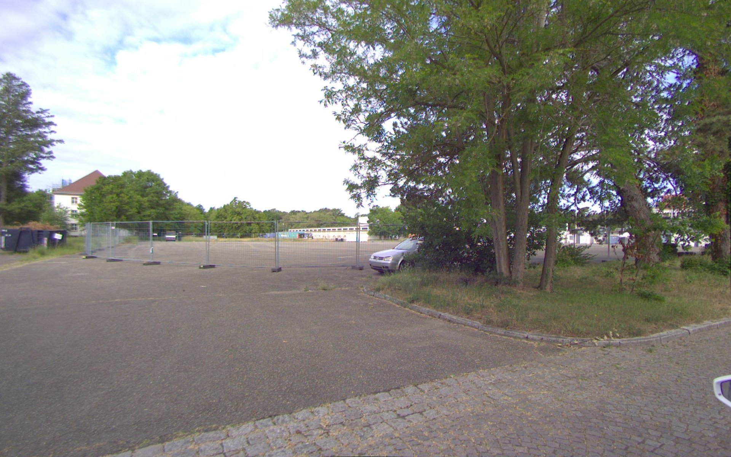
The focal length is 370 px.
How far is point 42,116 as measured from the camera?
71.3 meters

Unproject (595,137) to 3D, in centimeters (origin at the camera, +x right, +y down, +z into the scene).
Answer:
(291, -115, 481)

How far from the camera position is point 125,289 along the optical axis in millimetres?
9396

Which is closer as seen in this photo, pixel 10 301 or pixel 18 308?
pixel 18 308

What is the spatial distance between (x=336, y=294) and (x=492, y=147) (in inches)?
196

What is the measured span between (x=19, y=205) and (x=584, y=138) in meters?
90.6

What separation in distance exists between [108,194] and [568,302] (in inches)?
2999

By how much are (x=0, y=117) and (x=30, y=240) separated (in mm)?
62440

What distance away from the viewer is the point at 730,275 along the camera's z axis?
1189 centimetres

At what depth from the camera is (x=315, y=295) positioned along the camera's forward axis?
29.8 feet

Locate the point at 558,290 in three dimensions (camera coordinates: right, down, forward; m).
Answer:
(4.47, 1.34, 8.80)

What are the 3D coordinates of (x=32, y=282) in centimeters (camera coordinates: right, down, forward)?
(-937, 136, 1047)

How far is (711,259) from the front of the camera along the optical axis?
12599 mm

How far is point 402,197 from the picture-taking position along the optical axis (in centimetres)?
1783

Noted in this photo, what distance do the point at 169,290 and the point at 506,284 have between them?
330 inches

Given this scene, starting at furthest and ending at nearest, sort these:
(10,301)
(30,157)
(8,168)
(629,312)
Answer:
1. (30,157)
2. (8,168)
3. (10,301)
4. (629,312)

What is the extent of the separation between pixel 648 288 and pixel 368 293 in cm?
653

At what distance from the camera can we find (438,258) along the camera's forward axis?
38.1 ft

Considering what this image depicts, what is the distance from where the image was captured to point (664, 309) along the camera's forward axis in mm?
7038

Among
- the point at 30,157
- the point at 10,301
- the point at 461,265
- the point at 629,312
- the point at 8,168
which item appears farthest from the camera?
the point at 30,157

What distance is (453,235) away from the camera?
1057 cm

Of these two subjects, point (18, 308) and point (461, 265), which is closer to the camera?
point (18, 308)

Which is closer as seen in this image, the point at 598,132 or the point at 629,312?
the point at 598,132
